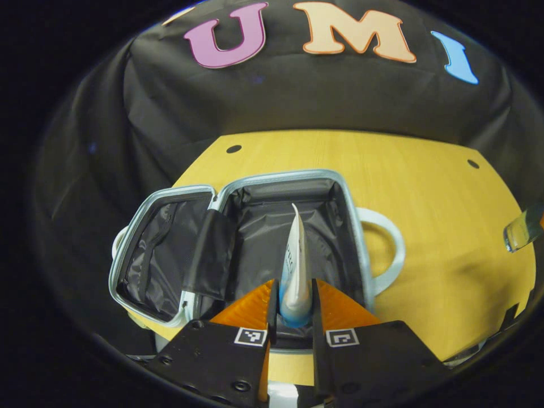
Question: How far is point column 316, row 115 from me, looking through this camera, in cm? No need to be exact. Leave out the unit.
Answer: 51

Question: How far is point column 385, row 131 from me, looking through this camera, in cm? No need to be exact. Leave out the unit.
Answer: 48

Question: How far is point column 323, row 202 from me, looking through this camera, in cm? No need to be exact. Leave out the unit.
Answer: 33

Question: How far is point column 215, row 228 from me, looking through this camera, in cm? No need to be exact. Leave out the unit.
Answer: 28

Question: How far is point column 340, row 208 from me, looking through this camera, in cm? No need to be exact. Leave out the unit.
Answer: 28

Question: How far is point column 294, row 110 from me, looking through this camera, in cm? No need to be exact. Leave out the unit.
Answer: 51

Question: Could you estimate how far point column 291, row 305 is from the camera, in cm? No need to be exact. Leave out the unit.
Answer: 9

